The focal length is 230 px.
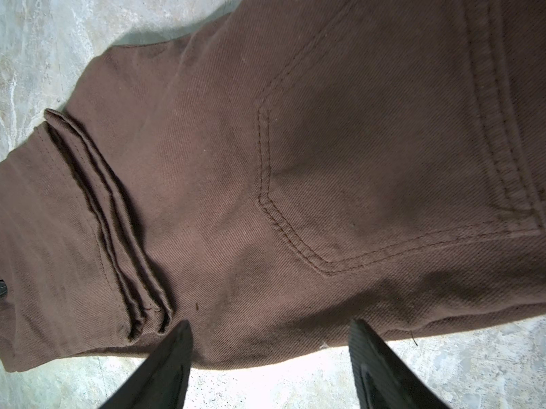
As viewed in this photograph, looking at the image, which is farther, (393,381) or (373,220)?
(373,220)

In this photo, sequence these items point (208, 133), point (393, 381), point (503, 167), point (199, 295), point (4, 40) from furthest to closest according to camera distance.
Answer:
point (4, 40)
point (199, 295)
point (208, 133)
point (503, 167)
point (393, 381)

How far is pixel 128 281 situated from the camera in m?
0.215

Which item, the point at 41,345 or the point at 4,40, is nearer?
the point at 4,40

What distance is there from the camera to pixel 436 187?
11.6 cm

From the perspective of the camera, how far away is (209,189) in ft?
0.528

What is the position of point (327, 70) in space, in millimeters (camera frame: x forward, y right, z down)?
(116, 28, -64)

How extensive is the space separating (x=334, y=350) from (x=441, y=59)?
0.185 m

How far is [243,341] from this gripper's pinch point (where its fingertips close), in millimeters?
83

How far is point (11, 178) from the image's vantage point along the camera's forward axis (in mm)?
251

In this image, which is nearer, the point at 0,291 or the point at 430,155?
the point at 430,155

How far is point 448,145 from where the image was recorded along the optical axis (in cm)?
10.9

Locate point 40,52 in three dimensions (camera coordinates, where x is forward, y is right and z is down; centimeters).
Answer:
(22.3, -23.1, -14.2)

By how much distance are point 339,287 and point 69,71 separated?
29.6 cm

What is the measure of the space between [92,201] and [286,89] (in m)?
0.206

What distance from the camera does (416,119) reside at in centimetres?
11.0

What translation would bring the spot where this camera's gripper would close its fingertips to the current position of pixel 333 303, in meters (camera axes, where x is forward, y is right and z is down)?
(0.046, 0.039, 0.007)

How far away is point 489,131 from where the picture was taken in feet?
0.334

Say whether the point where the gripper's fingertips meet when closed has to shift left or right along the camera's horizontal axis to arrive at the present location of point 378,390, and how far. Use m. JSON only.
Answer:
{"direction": "right", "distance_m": 0.036}

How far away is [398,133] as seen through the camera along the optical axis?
114 millimetres

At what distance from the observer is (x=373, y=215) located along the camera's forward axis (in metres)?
0.127

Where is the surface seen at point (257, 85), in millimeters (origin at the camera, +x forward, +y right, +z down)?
(129, -9, -63)

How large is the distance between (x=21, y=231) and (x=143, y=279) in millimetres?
204

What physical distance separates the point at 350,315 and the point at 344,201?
0.205 feet

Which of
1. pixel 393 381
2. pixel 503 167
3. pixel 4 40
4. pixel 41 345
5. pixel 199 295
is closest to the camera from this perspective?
pixel 393 381

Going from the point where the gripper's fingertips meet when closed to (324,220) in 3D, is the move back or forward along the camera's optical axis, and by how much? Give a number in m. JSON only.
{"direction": "forward", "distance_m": 0.038}

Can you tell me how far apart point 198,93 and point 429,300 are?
0.169 m
